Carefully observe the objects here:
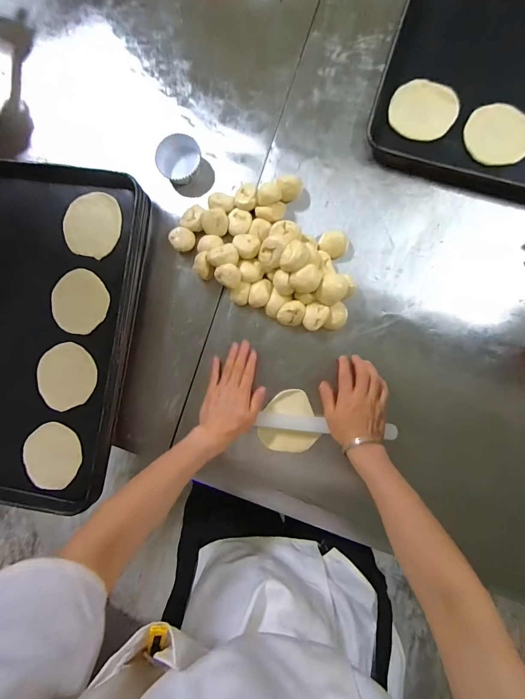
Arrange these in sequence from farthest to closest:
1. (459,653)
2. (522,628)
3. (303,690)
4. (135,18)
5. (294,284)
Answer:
(522,628), (135,18), (294,284), (459,653), (303,690)

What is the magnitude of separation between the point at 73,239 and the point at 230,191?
299 mm

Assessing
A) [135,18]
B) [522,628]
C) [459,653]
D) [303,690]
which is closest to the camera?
[303,690]

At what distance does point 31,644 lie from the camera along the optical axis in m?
0.228

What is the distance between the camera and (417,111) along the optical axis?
0.609 metres

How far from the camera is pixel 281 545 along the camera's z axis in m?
0.599

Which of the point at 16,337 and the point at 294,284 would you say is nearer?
the point at 294,284

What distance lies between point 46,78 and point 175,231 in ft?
1.489

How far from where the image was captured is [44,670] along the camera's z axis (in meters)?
0.218

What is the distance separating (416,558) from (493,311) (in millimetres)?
419

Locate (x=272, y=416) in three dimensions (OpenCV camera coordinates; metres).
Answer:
(0.017, 0.119, 0.607)

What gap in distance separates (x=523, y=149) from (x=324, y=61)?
38.8cm

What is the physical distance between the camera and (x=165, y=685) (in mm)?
248

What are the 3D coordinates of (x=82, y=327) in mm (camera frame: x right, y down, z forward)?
(-316, -39, 597)

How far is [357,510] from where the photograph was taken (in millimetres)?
567

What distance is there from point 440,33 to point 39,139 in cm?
83.2

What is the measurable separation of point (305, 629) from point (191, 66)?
3.151 ft

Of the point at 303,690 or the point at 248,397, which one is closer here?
the point at 303,690

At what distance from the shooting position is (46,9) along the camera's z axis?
69.8 cm

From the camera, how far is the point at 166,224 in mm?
656

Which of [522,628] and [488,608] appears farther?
[522,628]

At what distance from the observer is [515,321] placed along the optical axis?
0.578 metres

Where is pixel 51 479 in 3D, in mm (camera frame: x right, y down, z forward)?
(-357, 221, 577)
